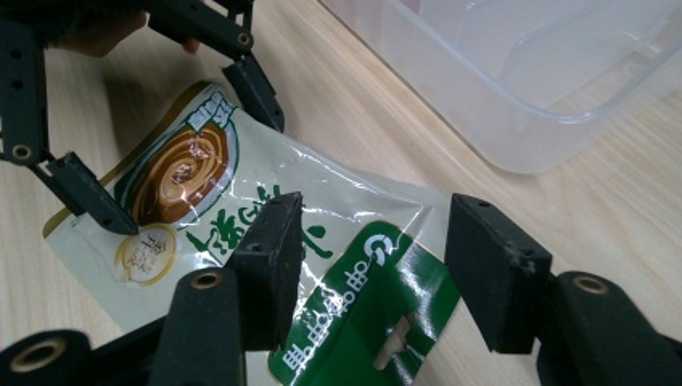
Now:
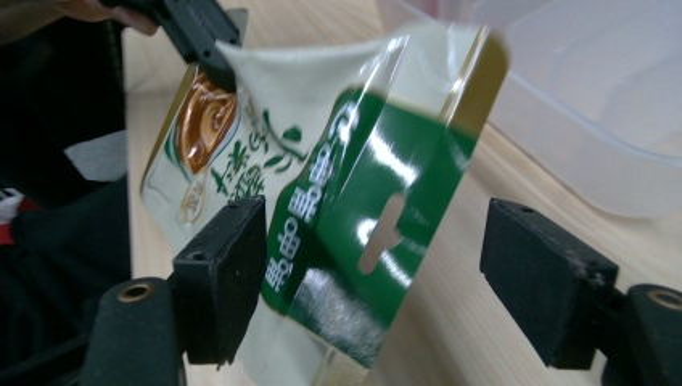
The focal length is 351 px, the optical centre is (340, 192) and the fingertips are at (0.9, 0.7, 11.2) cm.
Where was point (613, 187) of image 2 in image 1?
[508, 143]
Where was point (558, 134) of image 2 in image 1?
[465, 92]
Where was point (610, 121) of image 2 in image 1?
[509, 79]
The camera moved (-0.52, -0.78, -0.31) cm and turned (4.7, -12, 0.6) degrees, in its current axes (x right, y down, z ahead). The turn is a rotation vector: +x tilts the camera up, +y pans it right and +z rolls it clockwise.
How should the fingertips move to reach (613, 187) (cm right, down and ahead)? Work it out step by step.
In image 1: (508, 143)
Lens distortion: small
With the camera's turn undone = (508, 143) rotated by (-4.7, 12, -0.6) degrees = (607, 165)
Disparity in y = 165 - 187 = -22 px
Pixels from centre = 165 - 192 = -27 px
Depth = (focal length × move down - pixels from centre × move ahead) / disparity = (351 × (-0.78) - (-27) × (-0.31)) / (-22) = (-273.78 - 8.37) / (-22) = -282.15 / (-22) = 12.8 cm
Right of the camera = (x - centre x) × depth / focal length = (613 - 340) × 12.8 / 351 = 10.0 cm
Down from the camera = (y - centre y) × depth / focal length = (187 - 192) × 12.8 / 351 = -0.2 cm
Offset = (right, down, depth) - fingertips = (10.0, -0.2, 12.8) - (0.9, 0.7, 11.2) = (9.1, -0.9, 1.6) cm
Between the fingers? no
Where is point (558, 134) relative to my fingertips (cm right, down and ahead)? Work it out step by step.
In image 1: (465, 92)
Lens distortion: small
With the camera's turn undone = (465, 92) rotated by (-4.7, 12, -0.6) degrees = (551, 112)
Disparity in y = 112 - 134 = -22 px
Pixels from centre = 112 - 192 = -80 px
Depth = (focal length × move down - pixels from centre × move ahead) / disparity = (351 × (-0.78) - (-80) × (-0.31)) / (-22) = (-273.78 - 24.8) / (-22) = -298.58 / (-22) = 13.6 cm
Right of the camera = (x - centre x) × depth / focal length = (558 - 340) × 13.6 / 351 = 8.4 cm
Down from the camera = (y - centre y) × depth / focal length = (134 - 192) × 13.6 / 351 = -2.2 cm
Offset = (right, down, depth) - fingertips = (8.4, -2.2, 13.6) - (0.9, 0.7, 11.2) = (7.5, -2.9, 2.4) cm
Between the fingers? no
